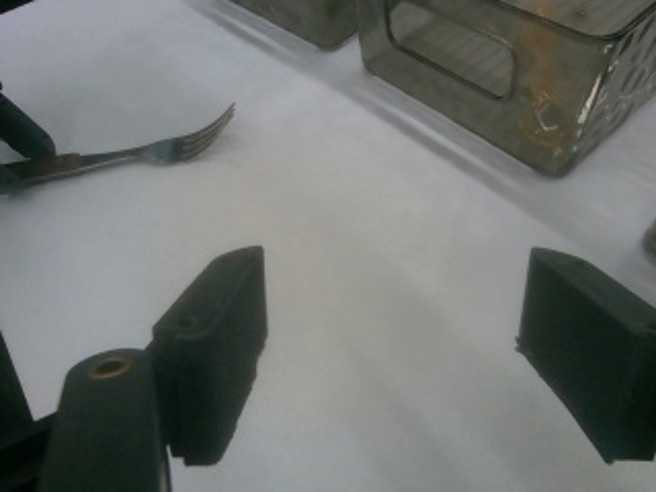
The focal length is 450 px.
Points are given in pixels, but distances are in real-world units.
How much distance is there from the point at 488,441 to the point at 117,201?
22.9cm

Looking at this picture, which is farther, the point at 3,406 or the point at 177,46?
the point at 177,46

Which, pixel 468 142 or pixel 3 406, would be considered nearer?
pixel 468 142

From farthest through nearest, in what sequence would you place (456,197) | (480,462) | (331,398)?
(456,197)
(331,398)
(480,462)

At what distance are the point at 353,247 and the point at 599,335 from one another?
0.148 meters

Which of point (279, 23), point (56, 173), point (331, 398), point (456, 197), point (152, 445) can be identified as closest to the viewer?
point (152, 445)

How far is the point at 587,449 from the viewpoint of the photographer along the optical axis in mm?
150

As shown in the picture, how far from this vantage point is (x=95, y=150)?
293mm

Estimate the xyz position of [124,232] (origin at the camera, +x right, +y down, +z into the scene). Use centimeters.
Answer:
(-11.0, -0.7, 24.8)

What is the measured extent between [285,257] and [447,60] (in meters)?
0.129

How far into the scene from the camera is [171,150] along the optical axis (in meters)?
0.276

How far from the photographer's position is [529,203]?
21.1cm

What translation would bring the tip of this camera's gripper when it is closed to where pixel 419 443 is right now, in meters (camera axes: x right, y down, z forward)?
(0.018, 0.066, 0.051)

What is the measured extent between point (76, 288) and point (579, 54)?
25.2 centimetres

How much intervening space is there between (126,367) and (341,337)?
0.435 feet

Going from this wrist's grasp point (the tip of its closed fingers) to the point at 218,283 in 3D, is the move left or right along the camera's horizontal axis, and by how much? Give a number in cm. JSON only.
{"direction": "left", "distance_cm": 3.5}

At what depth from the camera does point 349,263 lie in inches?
8.32

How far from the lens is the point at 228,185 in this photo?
25.4 cm

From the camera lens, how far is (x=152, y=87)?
322mm

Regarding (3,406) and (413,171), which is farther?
(3,406)

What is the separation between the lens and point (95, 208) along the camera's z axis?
0.863 ft

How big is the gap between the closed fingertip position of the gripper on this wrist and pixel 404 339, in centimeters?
8.2

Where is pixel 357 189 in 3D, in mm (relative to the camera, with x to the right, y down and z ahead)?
(16, -30, 236)

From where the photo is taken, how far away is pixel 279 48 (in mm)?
323

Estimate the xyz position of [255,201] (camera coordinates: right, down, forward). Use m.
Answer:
(-0.039, -0.024, 0.244)

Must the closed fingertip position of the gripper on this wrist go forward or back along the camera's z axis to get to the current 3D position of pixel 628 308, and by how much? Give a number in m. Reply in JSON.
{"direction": "back", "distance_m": 0.041}
